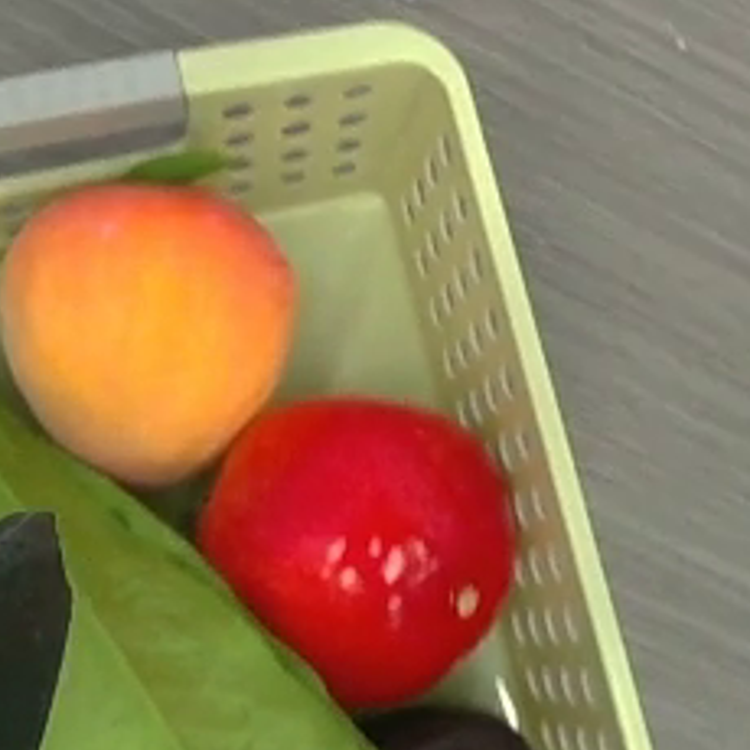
Toward the peach-coloured fruit located at (148, 295), how far does the red fruit located at (360, 523) need to go in each camera direction: left/right, up/down, forward/back? Round it.
Answer: Left 5 centimetres, then up 5 centimetres, then forward 0 centimetres.
Does the red fruit located at (360, 523) span more than 10 centimetres in width? True or false?
Answer: False.
is the peach-coloured fruit located at (148, 295) less than 10 centimetres across
True or false?
Answer: True.
